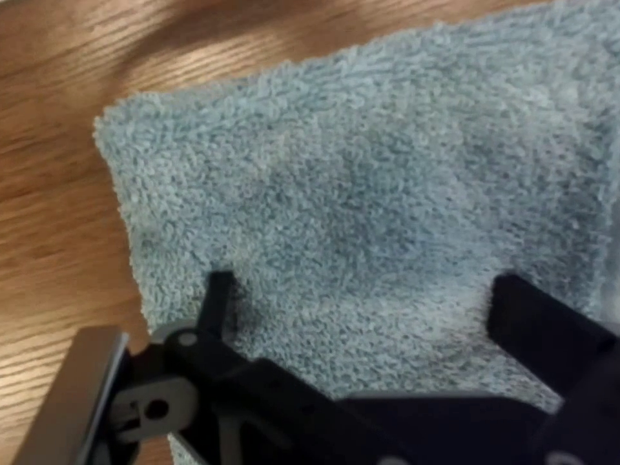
The camera depth at the spot at <580, 77> is one hundred forty-three millimetres.
Between the spot at <152, 431> and the spot at <325, 221>, the one more in the foreground is the spot at <152, 431>.
The camera is separated from the flat towel located at <361, 206> by one hundred fifty-four millimetres.
From where the picture was taken, the spot at <547, 35> is about one hundred forty-two millimetres away.
The estimated depth of the spot at <299, 218> from the camera is one hundred fifty-six millimetres.
